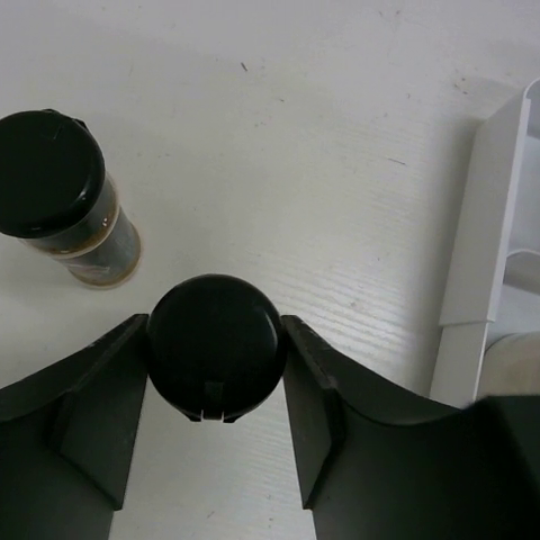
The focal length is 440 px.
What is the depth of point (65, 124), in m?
0.134
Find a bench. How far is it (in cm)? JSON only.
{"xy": [304, 146], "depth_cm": 25.0}
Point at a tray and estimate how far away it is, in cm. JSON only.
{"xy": [489, 248], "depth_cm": 20.8}
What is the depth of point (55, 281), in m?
0.227
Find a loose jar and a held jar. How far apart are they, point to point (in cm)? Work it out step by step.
Loose jar: at (34, 174), depth: about 13.0 cm
Held jar: at (214, 347), depth: about 12.4 cm
Offset in the image plane: about 7.3 cm
Depth offset = 13.0 - 12.4 = 0.6 cm
Total distance = sqrt(offset in the image plane^2 + depth offset^2) = sqrt(7.3^2 + 0.6^2) = 7.3 cm
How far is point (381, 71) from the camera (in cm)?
26.3
